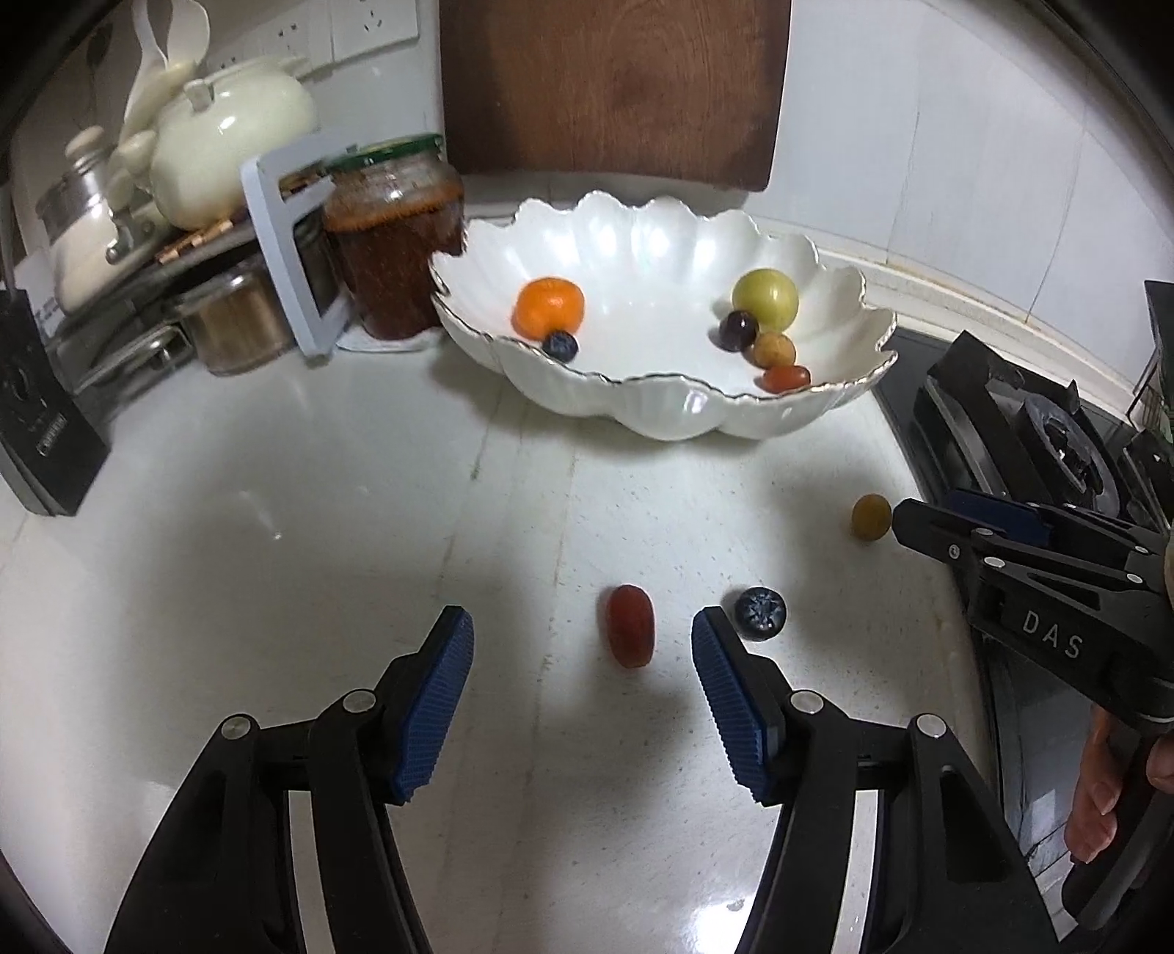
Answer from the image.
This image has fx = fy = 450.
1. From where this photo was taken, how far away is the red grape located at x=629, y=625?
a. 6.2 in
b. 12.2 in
a.
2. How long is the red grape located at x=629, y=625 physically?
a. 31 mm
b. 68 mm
a.
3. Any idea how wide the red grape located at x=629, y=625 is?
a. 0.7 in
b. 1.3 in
a.
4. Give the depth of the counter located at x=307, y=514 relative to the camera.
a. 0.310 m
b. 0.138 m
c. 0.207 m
c.
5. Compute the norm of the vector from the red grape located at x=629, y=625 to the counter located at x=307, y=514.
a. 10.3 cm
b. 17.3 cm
b.
